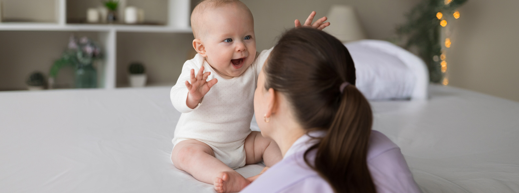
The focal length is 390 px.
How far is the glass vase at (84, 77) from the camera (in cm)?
258.4
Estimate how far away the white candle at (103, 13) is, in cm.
263.9
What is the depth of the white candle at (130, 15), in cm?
263.1
